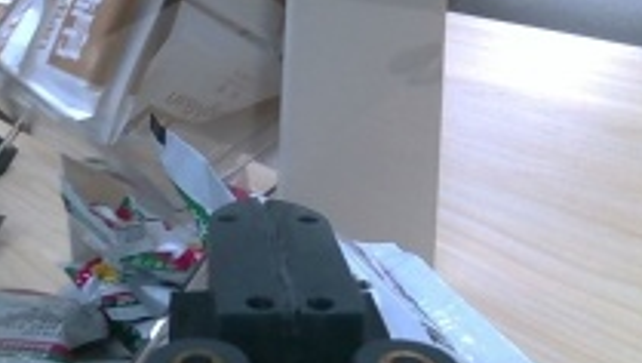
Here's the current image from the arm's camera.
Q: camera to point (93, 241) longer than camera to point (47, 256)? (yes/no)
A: No
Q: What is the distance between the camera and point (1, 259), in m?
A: 0.385 metres
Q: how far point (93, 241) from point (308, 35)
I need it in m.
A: 0.148 metres
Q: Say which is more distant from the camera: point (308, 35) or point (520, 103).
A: Point (520, 103)
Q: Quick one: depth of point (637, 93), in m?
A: 0.472 metres
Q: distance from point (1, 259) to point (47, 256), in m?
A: 0.030 metres
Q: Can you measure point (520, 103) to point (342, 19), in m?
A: 0.293 metres
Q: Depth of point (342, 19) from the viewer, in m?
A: 0.210 metres
